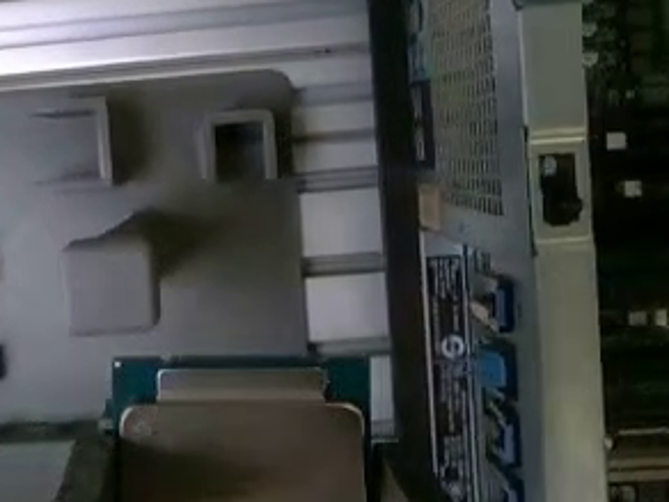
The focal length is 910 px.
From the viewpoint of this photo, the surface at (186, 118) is 39.8 centimeters away.
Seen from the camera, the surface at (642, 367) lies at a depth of 42.1 centimeters.
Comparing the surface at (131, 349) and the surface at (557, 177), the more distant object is the surface at (131, 349).
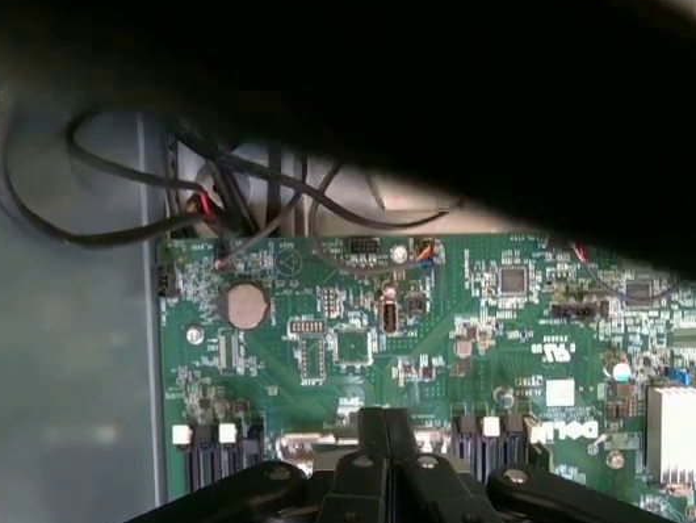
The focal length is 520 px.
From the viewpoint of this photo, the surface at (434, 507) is 8.7 centimeters away.
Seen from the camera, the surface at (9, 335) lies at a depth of 13.7 centimeters.
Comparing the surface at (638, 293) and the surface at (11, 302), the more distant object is the surface at (638, 293).
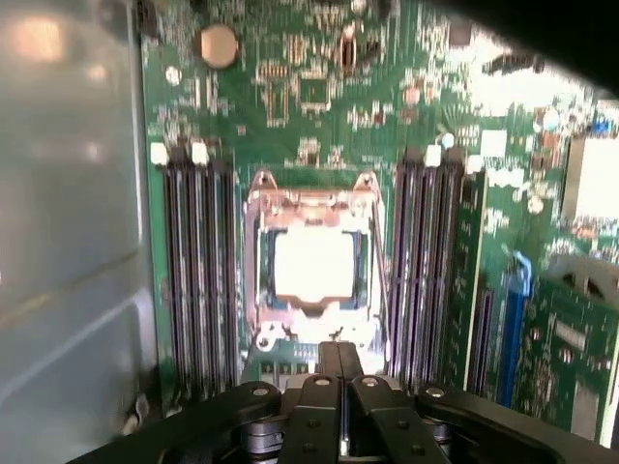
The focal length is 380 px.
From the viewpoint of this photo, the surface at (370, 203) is 20.4 centimeters away.
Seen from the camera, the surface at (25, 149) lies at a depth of 12.2 centimeters.
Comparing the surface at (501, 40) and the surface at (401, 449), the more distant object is the surface at (501, 40).
